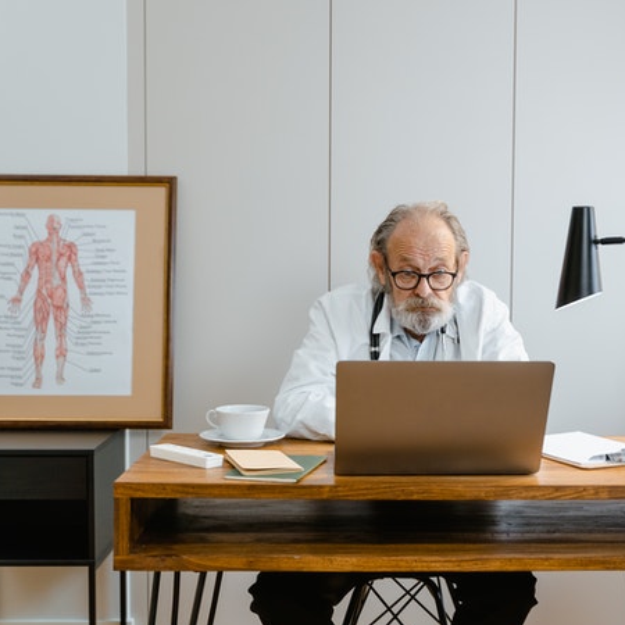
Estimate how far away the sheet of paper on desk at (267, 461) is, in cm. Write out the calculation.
Edges: (227, 461), (294, 461)
Real span ≈ 13.8 cm
Span in the image = 294 − 227 = 67 px
Focal length ≈ 950 px
Depth = focal length × real span / span in the image = 950 × 13.8 / 67 = 195.7 cm
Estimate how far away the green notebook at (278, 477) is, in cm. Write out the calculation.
Edges: (229, 468), (317, 468)
Real span ≈ 17.2 cm
Span in the image = 317 − 229 = 88 px
Depth = focal length × real span / span in the image = 950 × 17.2 / 88 = 185.7 cm
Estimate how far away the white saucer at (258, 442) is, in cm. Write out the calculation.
Edges: (200, 438), (284, 437)
Real span ≈ 19.1 cm
Span in the image = √((284 − 200)² + (438 − 437)²) = 84 px
Depth = focal length × real span / span in the image = 950 × 19.1 / 84 = 216.0 cm
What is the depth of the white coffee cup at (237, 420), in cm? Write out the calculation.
Edges: (206, 421), (267, 421)
Real span ≈ 13.8 cm
Span in the image = 267 − 206 = 61 px
Depth = focal length × real span / span in the image = 950 × 13.8 / 61 = 214.9 cm
